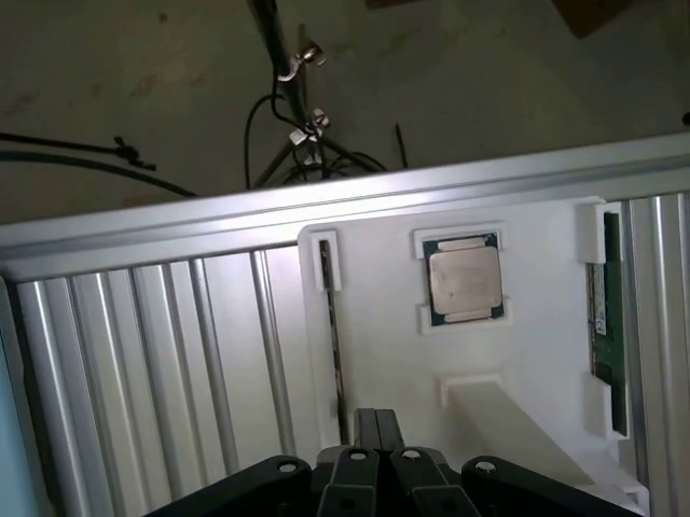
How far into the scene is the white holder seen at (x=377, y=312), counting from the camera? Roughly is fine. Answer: 0.27 meters
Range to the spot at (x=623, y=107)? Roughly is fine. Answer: 1.11 meters
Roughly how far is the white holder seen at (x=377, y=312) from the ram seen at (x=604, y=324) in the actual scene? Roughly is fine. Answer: 0.14 meters
